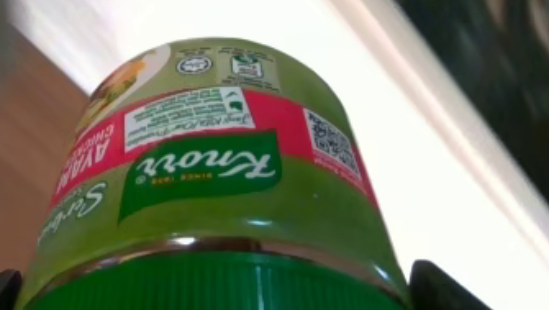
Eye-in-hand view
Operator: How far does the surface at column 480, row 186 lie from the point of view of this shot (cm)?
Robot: 62.3 cm.
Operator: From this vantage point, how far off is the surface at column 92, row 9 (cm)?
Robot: 58.1 cm.
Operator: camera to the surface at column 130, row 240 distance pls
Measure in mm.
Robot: 74 mm.
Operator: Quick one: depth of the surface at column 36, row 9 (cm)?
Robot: 60.3 cm.
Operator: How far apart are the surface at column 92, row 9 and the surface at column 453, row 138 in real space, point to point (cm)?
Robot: 42.4 cm.
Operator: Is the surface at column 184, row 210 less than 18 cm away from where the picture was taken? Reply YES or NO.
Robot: YES.
